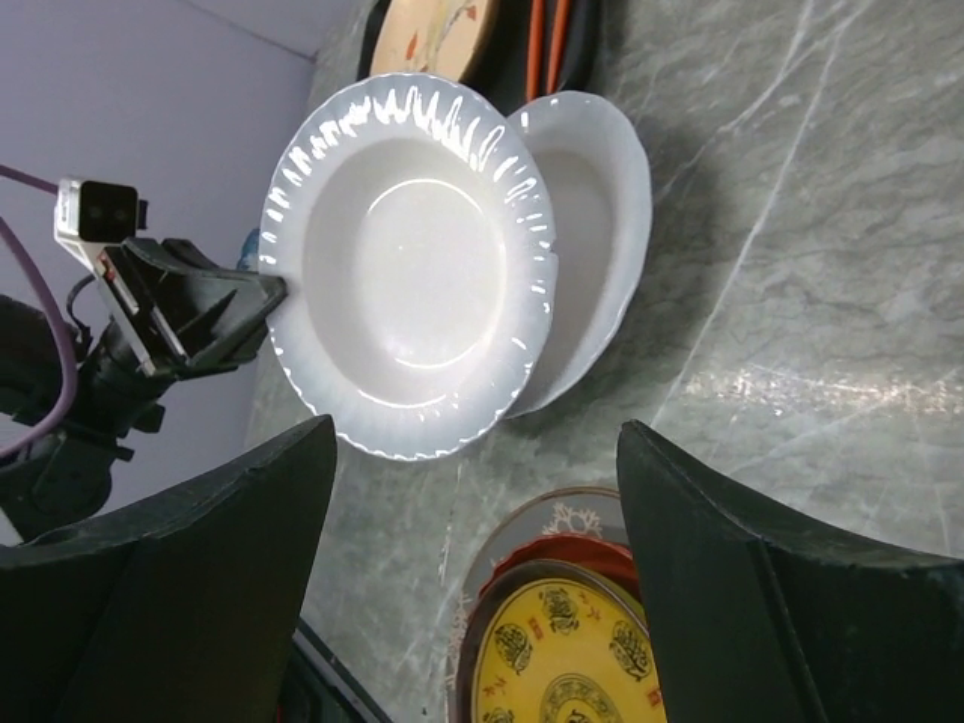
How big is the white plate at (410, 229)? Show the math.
Real size ≈ 20.3 cm
Edge pixels: (408, 74), (408, 460)
Apparent size = 460 − 74 = 386 px
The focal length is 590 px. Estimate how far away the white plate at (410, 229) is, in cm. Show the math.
Distance = focal length × real size / apparent size = 590 × 20.3 / 386 = 31.0 cm
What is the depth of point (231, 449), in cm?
80.9
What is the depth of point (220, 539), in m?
0.089
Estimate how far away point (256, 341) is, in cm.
39.9
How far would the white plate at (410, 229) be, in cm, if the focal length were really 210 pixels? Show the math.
Distance = focal length × real size / apparent size = 210 × 20.3 / 386 = 11.0 cm
